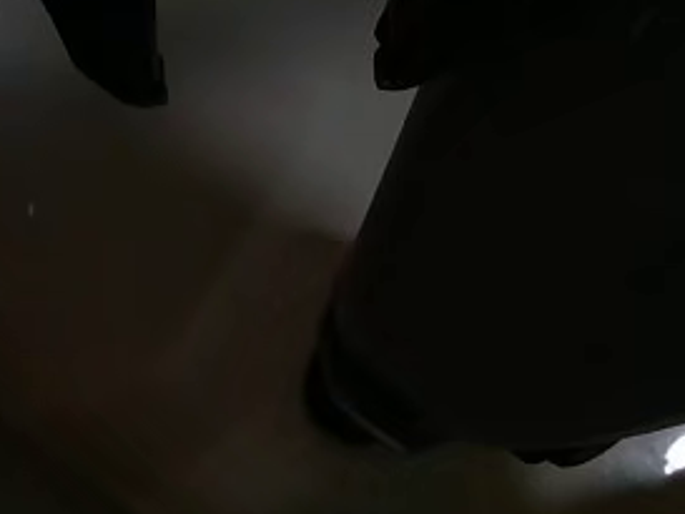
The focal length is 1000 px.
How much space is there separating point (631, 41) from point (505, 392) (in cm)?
10.8

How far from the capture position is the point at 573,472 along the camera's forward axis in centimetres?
58.9

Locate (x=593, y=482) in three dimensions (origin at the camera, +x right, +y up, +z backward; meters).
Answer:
(0.137, -0.126, -0.588)

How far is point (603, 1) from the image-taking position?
9.8cm

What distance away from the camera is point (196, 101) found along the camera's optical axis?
2.035ft

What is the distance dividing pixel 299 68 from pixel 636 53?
1.760 ft

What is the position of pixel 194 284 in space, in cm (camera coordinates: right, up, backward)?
(-9.1, -1.7, -59.8)

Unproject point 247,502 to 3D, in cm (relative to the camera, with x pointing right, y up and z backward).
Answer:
(-5.6, -14.2, -57.6)

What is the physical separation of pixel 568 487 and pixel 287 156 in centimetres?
25.0

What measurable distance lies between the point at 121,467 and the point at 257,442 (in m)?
0.081

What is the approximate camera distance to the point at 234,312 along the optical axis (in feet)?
1.955

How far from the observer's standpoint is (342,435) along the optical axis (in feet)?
1.926

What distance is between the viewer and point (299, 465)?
58.2 cm

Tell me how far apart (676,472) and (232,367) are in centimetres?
25.5

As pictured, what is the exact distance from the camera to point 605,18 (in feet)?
0.327

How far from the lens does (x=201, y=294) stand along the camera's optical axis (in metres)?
0.597

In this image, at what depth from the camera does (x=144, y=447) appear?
1.898 ft
